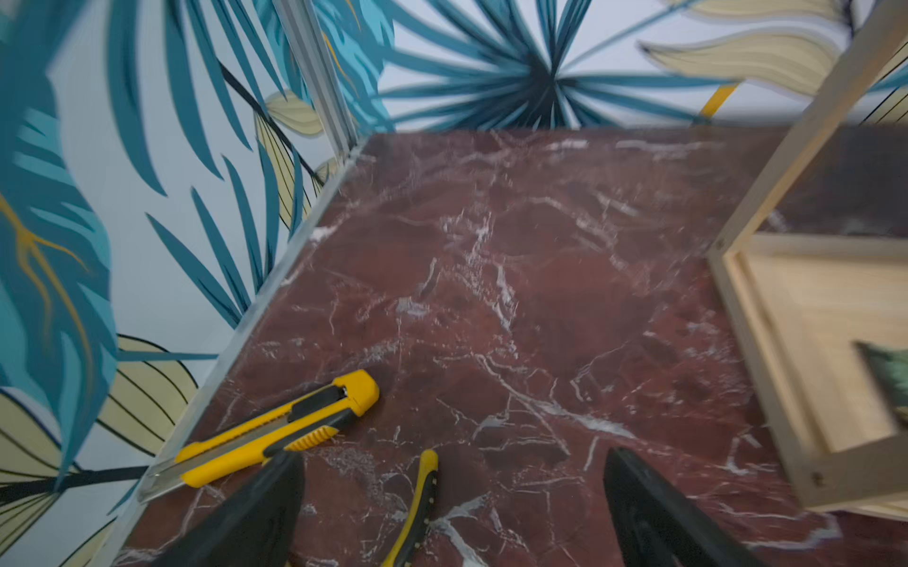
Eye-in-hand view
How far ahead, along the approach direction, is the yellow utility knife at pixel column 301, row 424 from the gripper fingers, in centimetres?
8.8 cm.
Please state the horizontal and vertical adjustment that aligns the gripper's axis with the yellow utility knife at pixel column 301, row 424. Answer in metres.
Left 0.103 m, down 0.088 m.
